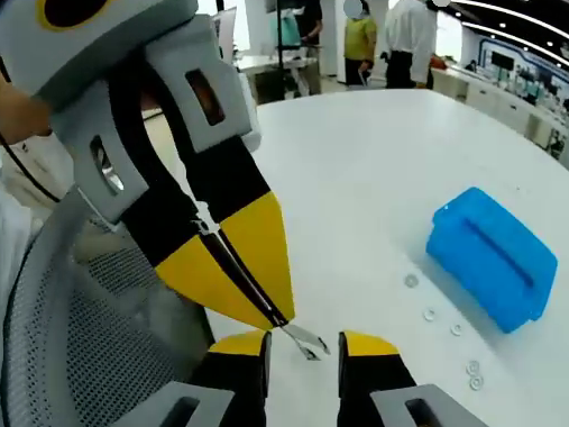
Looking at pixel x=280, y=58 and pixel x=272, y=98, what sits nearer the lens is pixel x=280, y=58.
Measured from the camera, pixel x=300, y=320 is 20 cm away.
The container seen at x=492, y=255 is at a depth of 22 cm.
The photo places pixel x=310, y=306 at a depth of 21 cm.
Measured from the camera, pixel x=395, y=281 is 22 cm away.
